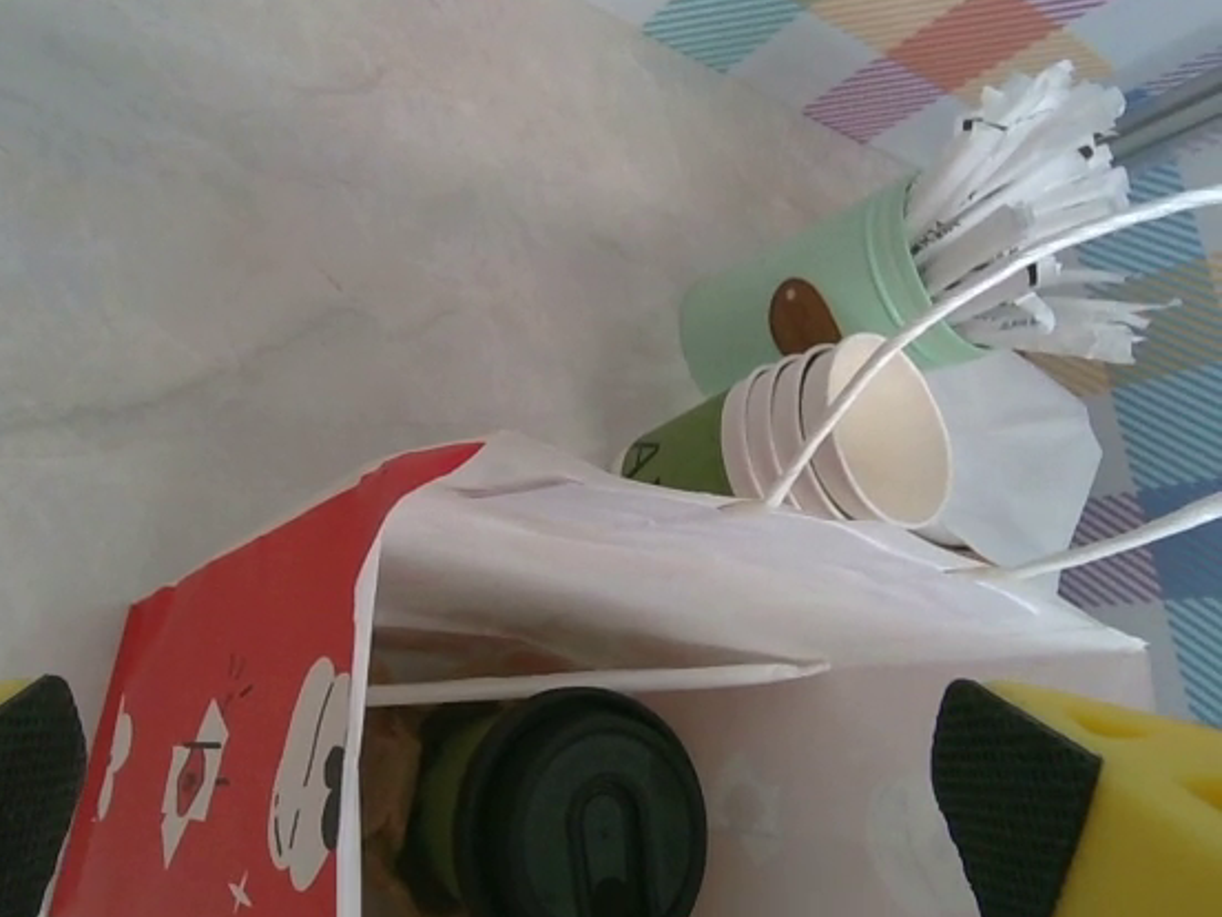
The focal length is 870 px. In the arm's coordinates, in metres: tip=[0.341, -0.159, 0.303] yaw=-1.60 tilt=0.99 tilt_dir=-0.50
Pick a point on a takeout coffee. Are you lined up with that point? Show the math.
Takeout coffee: at (558, 818)
Where the gripper would land if lowered straight down: (52, 743)
Gap right in the image ~ 0.125 m
Gap up in the image ~ -0.022 m
Image right, in the arm's axes = (cos(yaw), sin(yaw)) = (cos(-1.60), sin(-1.60)) = (-0.029, -1.000)
Image up, in the arm's axes = (-sin(yaw), cos(yaw)) = (1.000, -0.029)
Move = gap right * image right + gap up * image up = 0.125 * (-0.029, -1.000) + (-0.022) * (1.000, -0.029) = (-0.026, -0.124) m
New position = tip + move = (0.341, -0.159) + (-0.026, -0.124) = (0.315, -0.283) m
Distance to move = sqrt((-0.026)**2 + (-0.124)**2) = 0.127 m
Lined up (within 0.02 m)? 0.127 >= 0.02, so no
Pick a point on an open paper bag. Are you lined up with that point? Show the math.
Open paper bag: at (691, 574)
Where the gripper would land if lowered straight down: (52, 743)
Gap right in the image ~ 0.116 m
Gap up in the image ~ 0.040 m
Image right, in the arm's axes = (cos(yaw), sin(yaw)) = (cos(-1.60), sin(-1.60)) = (-0.029, -1.000)
Image up, in the arm's axes = (-sin(yaw), cos(yaw)) = (1.000, -0.029)
Move = gap right * image right + gap up * image up = 0.116 * (-0.029, -1.000) + 0.040 * (1.000, -0.029) = (0.037, -0.117) m
New position = tip + move = (0.341, -0.159) + (0.037, -0.117) = (0.378, -0.276) m
Distance to move = sqrt(0.037**2 + (-0.117)**2) = 0.123 m
Lined up (within 0.02 m)? 0.123 >= 0.02, so no
